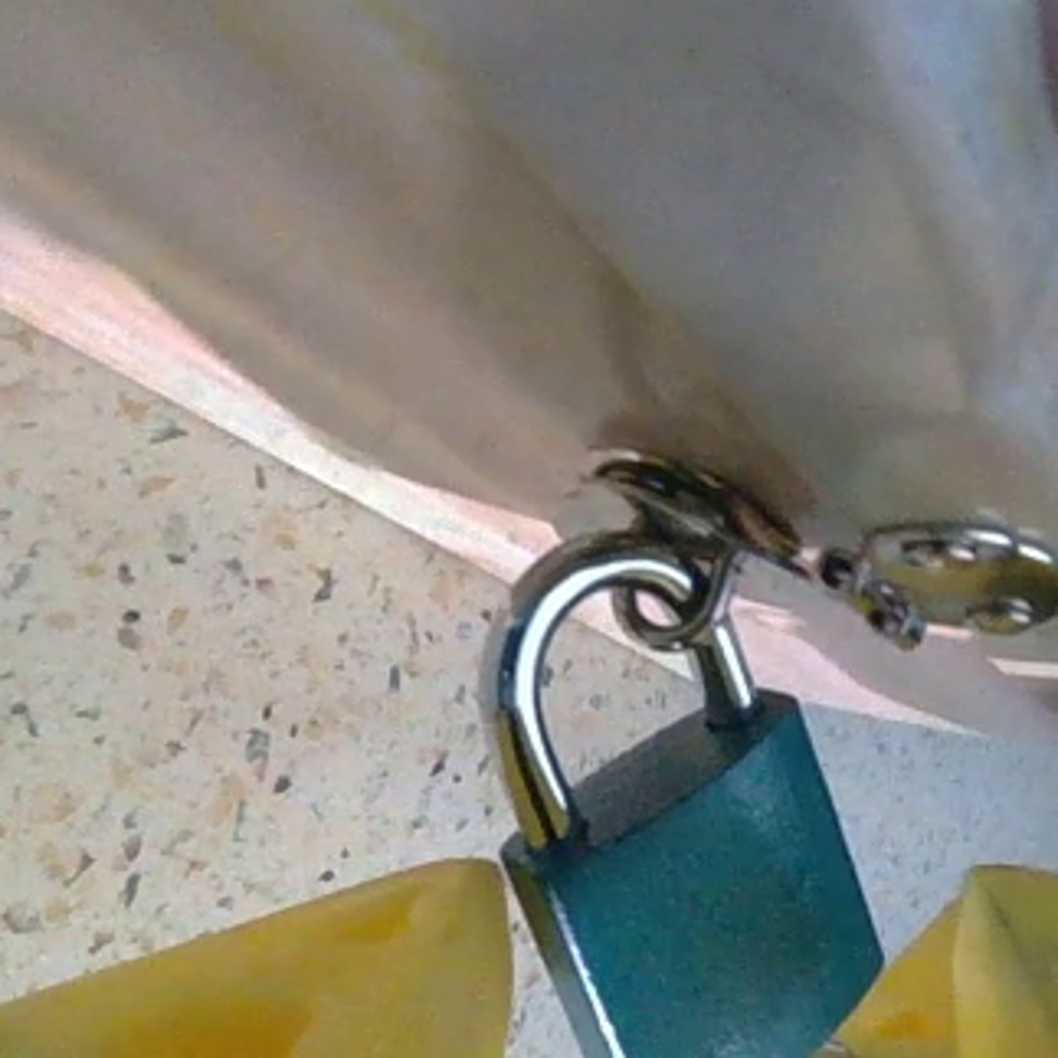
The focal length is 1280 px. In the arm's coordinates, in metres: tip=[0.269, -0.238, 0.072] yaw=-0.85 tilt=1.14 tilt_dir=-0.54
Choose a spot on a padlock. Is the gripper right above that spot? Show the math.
Padlock: at (738, 961)
Going straight down, the gripper lands at: (731, 928)
Offset right in the picture ≈ -0.002 m
Offset up in the picture ≈ -0.002 m
Picture right, in the arm's axes = (cos(yaw), sin(yaw)) = (cos(-0.85), sin(-0.85)) = (0.660, -0.751)
Picture up, in the arm's axes = (-sin(yaw), cos(yaw)) = (0.751, 0.660)
Move = offset right × picture right + offset up × picture up = -0.002 × (0.660, -0.751) + (-0.002) × (0.751, 0.660) = (-0.003, 0.000) m
Target = tip + move = (0.269, -0.238) + (-0.003, 0.000) = (0.266, -0.238) m
Length of the move = √((-0.003)² + 0.000²) = 0.003 m
Lined up (within 0.02 m)? 0.003 < 0.02, so yes
